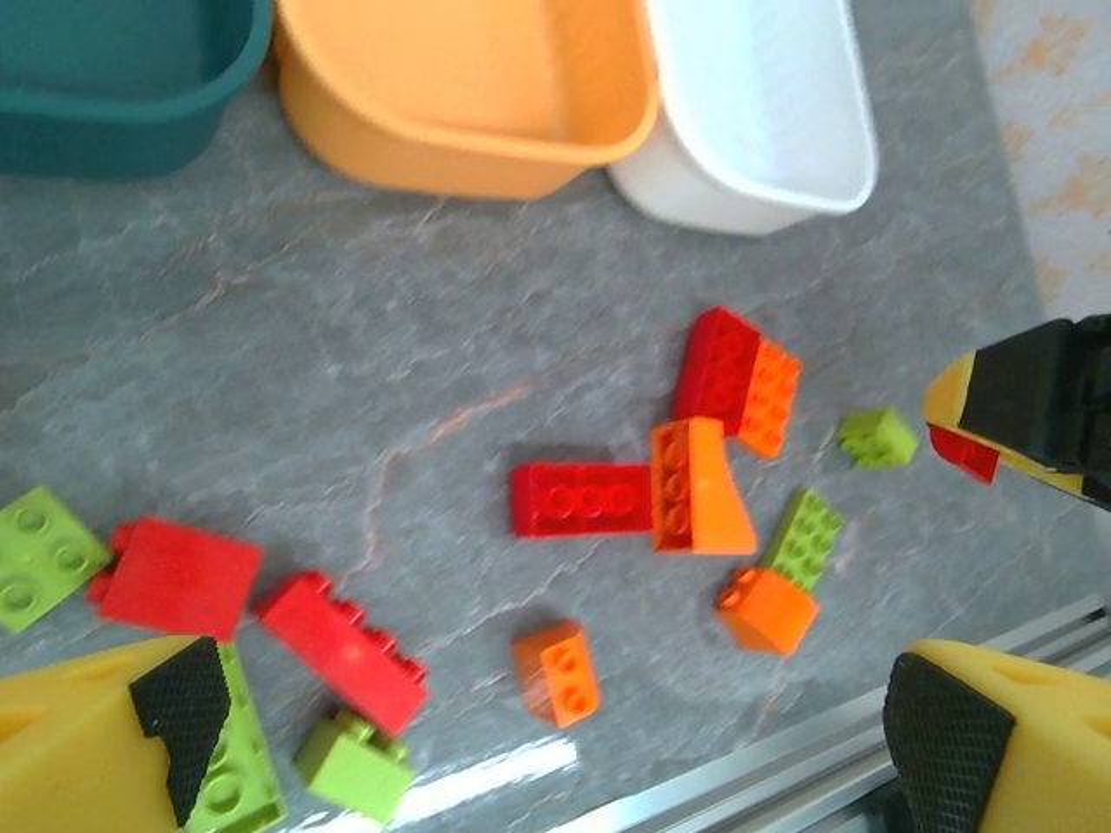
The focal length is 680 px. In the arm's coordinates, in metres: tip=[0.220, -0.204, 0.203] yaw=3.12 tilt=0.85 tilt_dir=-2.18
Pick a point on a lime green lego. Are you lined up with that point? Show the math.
Lime green lego: pixel (47, 550)
Where the gripper would land, going straight down: (305, 616)
Error right in the image ≈ -0.074 m
Error up in the image ≈ 0.020 m
Image right, in the arm's axes = (cos(yaw), sin(yaw)) = (cos(3.12), sin(3.12)) = (-1.000, 0.022)
Image up, in the arm's axes = (-sin(yaw), cos(yaw)) = (-0.022, -1.000)
Move = error right * image right + error up * image up = -0.074 * (-1.000, 0.022) + 0.020 * (-0.022, -1.000) = (0.074, -0.022) m
Goal = tip + move = (0.220, -0.204) + (0.074, -0.022) = (0.294, -0.226) m
Length of the move = sqrt(0.074^2 + (-0.022)^2) = 0.077 m
Lined up (within 0.02 m)? 0.077 >= 0.02, so no
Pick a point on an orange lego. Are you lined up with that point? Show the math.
Orange lego: pixel (700, 512)
Where the gripper would land, going straight down: (305, 616)
Error right in the image ≈ 0.174 m
Error up in the image ≈ 0.041 m
Image right, in the arm's axes = (cos(yaw), sin(yaw)) = (cos(3.12), sin(3.12)) = (-1.000, 0.022)
Image up, in the arm's axes = (-sin(yaw), cos(yaw)) = (-0.022, -1.000)
Move = error right * image right + error up * image up = 0.174 * (-1.000, 0.022) + 0.041 * (-0.022, -1.000) = (-0.175, -0.037) m
Goal = tip + move = (0.220, -0.204) + (-0.175, -0.037) = (0.045, -0.241) m
Length of the move = sqrt((-0.175)^2 + (-0.037)^2) = 0.179 m
Lined up (within 0.02 m)? 0.179 >= 0.02, so no
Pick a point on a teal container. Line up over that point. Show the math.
Teal container: pixel (117, 87)
Where the gripper would land, going straight down: (305, 616)
Error right in the image ≈ -0.076 m
Error up in the image ≈ 0.191 m
Image right, in the arm's axes = (cos(yaw), sin(yaw)) = (cos(3.12), sin(3.12)) = (-1.000, 0.022)
Image up, in the arm's axes = (-sin(yaw), cos(yaw)) = (-0.022, -1.000)
Move = error right * image right + error up * image up = -0.076 * (-1.000, 0.022) + 0.191 * (-0.022, -1.000) = (0.072, -0.193) m
Goal = tip + move = (0.220, -0.204) + (0.072, -0.193) = (0.292, -0.397) m
Length of the move = sqrt(0.072^2 + (-0.193)^2) = 0.206 m
Lined up already (within 0.02 m)? 0.206 >= 0.02, so no
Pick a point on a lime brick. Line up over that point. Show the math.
Lime brick: pixel (877, 438)
Where the gripper would land, going straight down: (305, 616)
Error right in the image ≈ 0.318 m
Error up in the image ≈ 0.090 m
Image right, in the arm's axes = (cos(yaw), sin(yaw)) = (cos(3.12), sin(3.12)) = (-1.000, 0.022)
Image up, in the arm's axes = (-sin(yaw), cos(yaw)) = (-0.022, -1.000)
Move = error right * image right + error up * image up = 0.318 * (-1.000, 0.022) + 0.090 * (-0.022, -1.000) = (-0.320, -0.083) m
Goal = tip + move = (0.220, -0.204) + (-0.320, -0.083) = (-0.100, -0.287) m
Length of the move = sqrt((-0.320)^2 + (-0.083)^2) = 0.331 m
Lined up already (within 0.02 m)? 0.331 >= 0.02, so no
